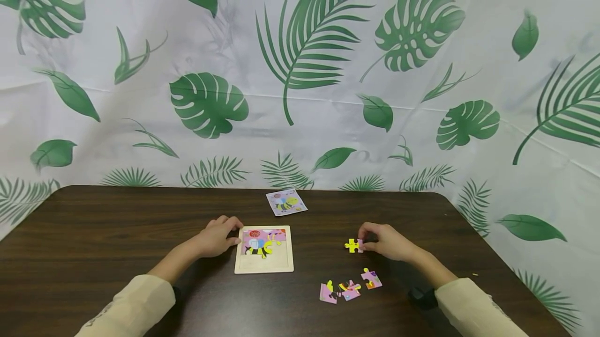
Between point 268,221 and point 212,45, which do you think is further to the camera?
point 268,221

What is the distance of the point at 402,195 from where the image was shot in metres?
0.669

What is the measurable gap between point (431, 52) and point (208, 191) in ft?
1.945

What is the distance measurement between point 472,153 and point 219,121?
0.639 m

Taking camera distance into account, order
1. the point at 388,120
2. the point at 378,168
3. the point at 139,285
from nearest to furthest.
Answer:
1. the point at 139,285
2. the point at 388,120
3. the point at 378,168

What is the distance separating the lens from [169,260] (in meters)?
0.314

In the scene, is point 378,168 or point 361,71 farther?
point 378,168

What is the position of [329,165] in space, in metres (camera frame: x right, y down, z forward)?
(0.083, -0.012, 0.574)

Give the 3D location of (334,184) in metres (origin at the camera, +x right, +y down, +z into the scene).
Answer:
(0.105, 0.048, 0.624)

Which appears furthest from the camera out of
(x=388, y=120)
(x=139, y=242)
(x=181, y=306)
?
(x=388, y=120)

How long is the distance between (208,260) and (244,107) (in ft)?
1.095

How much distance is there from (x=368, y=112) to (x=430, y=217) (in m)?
0.360

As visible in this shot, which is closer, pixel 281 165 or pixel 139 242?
pixel 139 242

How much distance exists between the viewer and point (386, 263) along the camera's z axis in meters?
0.467

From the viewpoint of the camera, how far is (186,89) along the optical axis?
419 millimetres

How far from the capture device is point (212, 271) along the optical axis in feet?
1.328

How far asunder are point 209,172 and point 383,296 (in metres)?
0.467

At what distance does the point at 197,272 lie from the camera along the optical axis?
400 millimetres

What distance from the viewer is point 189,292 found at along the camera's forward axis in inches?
14.56

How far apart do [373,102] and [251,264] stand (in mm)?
439

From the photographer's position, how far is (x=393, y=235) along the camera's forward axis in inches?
16.53

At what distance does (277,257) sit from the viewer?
1.441 feet

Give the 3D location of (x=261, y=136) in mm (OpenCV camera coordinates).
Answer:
(-80, -81, 499)
